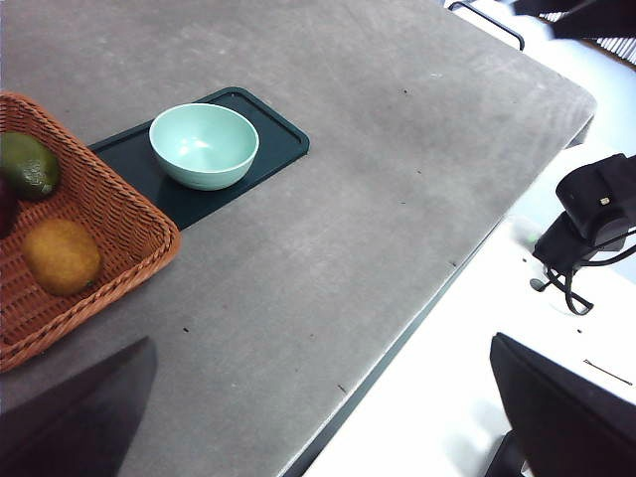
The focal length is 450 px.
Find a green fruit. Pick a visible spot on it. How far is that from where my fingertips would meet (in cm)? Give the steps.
Where the fingertips would meet: pixel (329, 347), depth: about 12.3 cm
Green fruit: pixel (30, 168), depth: about 44.0 cm
Ahead = object depth - fingertip depth = 44.0 - 12.3 = 31.7 cm
Right of the fingertips: about -28.7 cm
Down from the fingertips: about -9.8 cm
Distance = sqrt(ahead^2 + right^2 + down^2) = sqrt(31.7^2 + (-28.7)^2 + (-9.8)^2) = 43.9 cm
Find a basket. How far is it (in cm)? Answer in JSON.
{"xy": [137, 238], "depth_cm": 44.4}
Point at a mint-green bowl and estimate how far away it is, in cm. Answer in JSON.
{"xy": [204, 143], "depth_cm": 57.2}
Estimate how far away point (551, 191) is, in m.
0.68
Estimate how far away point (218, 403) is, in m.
0.40
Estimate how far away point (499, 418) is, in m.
0.44
